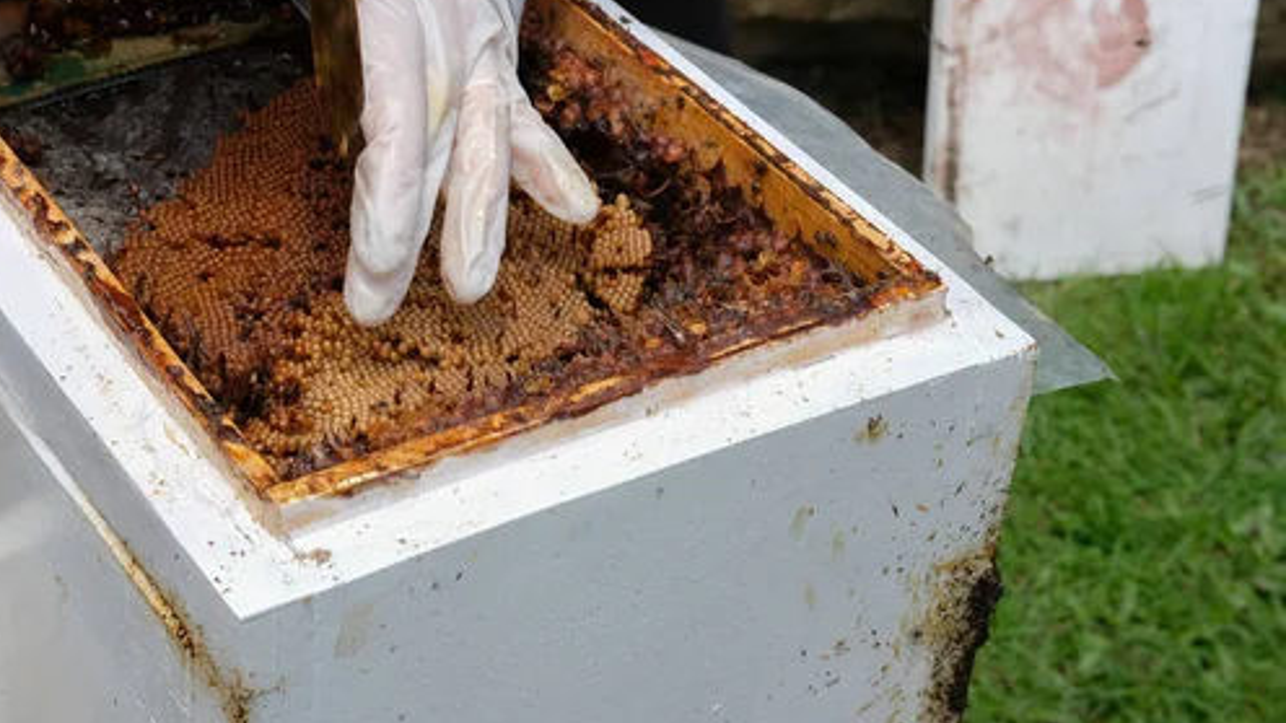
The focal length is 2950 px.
From where the picture was taken, the clear plastic sheet seen at (900, 208) is about 100 centimeters away.
